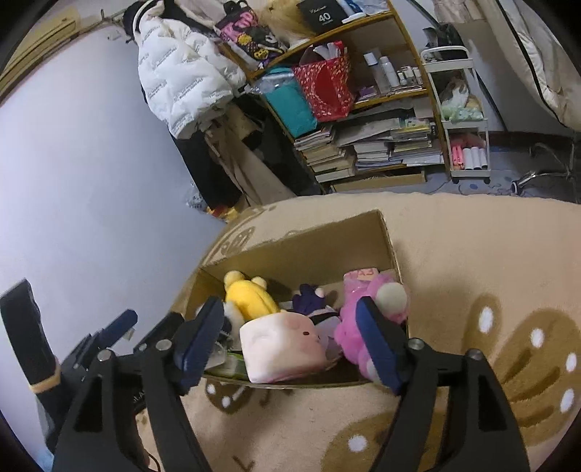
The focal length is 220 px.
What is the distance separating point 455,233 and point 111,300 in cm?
144.4

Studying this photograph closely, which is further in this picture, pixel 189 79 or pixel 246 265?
pixel 189 79

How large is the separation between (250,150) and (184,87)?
47.8 centimetres

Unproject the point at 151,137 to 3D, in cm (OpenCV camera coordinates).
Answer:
(-80.8, -60.0, 102.1)

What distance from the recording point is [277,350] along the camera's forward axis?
0.499 feet

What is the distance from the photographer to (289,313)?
0.176 metres

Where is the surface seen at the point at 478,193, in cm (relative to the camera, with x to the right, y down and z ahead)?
(78.5, -19.9, 67.5)

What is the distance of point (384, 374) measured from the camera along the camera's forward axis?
0.227 ft

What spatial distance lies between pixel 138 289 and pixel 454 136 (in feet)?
5.914

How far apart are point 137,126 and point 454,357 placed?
4.850 feet

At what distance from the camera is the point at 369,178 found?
41.21 inches

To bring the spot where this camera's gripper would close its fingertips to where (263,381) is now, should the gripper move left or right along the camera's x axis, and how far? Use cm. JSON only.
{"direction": "left", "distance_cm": 2.1}

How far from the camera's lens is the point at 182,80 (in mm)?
607

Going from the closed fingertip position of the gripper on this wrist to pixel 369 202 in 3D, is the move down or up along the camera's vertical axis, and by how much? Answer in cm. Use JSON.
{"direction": "up", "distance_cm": 10.8}

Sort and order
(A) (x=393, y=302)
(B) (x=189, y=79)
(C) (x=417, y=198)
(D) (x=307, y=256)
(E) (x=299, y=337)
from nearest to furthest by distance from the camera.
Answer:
(A) (x=393, y=302), (E) (x=299, y=337), (D) (x=307, y=256), (C) (x=417, y=198), (B) (x=189, y=79)

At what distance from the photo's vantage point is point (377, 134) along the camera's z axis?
0.847m

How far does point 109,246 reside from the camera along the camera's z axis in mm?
924

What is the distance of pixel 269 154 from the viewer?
1132mm

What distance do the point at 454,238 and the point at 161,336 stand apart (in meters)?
0.347

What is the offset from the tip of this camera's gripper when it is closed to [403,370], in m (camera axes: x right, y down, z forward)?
(0.039, 0.009, -0.067)

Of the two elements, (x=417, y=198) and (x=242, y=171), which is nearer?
(x=417, y=198)

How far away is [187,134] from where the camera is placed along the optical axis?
2.515 ft

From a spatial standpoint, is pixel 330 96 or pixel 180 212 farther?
pixel 180 212

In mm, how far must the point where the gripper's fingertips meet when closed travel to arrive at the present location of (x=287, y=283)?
177

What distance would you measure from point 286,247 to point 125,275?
1.191 meters

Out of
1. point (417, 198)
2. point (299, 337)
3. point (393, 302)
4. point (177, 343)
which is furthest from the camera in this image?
point (417, 198)

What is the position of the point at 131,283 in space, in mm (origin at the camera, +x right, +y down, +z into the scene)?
(-890, 237, 1018)
